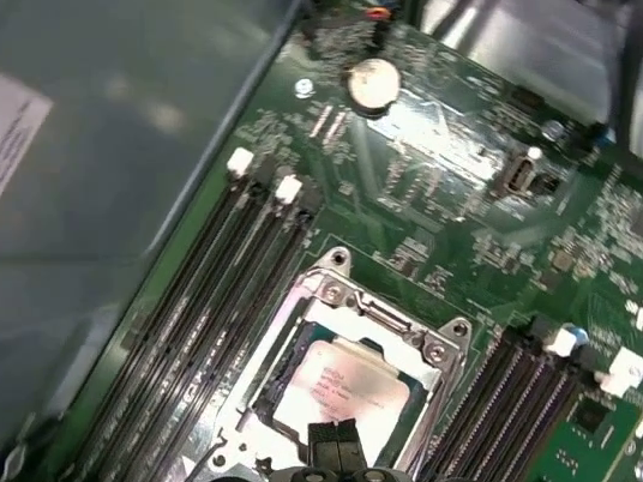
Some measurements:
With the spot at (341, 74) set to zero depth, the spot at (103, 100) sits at -0.090 m.
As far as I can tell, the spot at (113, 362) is 0.187 m from the camera.
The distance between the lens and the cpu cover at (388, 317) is 0.185 m.
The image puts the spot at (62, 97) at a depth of 0.090 m.
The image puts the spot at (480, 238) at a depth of 0.192 m.
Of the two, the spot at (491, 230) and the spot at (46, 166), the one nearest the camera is the spot at (46, 166).
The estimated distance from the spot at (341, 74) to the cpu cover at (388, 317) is 0.098 m.
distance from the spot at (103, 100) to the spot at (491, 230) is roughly 0.148 m
